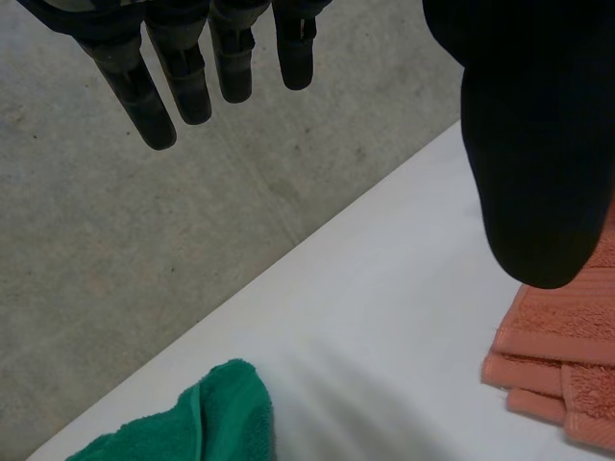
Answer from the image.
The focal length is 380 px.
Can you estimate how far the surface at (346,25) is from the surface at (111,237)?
About 58.5 centimeters apart.
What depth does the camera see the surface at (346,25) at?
73.8 centimeters or so.
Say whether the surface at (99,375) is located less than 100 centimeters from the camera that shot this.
Yes.
